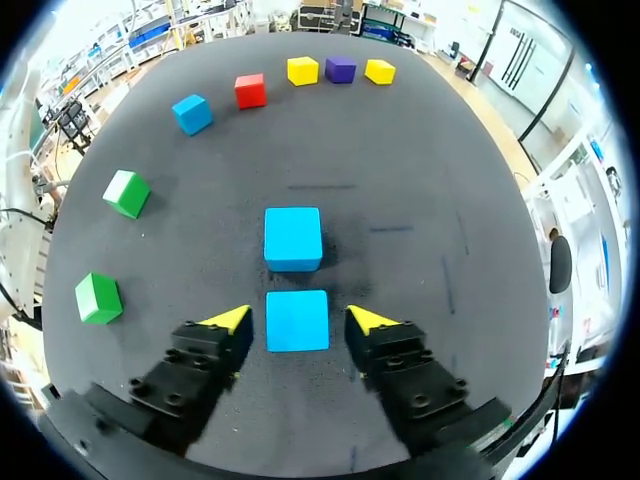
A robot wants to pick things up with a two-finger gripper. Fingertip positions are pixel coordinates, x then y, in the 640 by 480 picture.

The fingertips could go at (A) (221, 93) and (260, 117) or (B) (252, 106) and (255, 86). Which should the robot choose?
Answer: B

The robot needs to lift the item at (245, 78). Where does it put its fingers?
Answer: [[229, 100], [275, 93]]

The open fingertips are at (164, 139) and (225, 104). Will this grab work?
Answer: Yes

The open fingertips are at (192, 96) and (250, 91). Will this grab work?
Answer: No

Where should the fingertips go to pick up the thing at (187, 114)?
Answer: [[173, 134], [214, 107]]

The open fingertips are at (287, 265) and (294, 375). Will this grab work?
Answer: No

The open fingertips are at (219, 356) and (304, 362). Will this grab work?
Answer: No

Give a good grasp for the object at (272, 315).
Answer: [[253, 320], [340, 319]]

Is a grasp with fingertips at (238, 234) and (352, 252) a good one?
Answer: Yes

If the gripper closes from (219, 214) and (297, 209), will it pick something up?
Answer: No

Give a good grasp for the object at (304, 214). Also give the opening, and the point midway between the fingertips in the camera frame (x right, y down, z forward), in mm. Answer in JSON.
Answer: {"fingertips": [[252, 248], [335, 247]], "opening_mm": 52, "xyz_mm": [-7, 9, 132]}

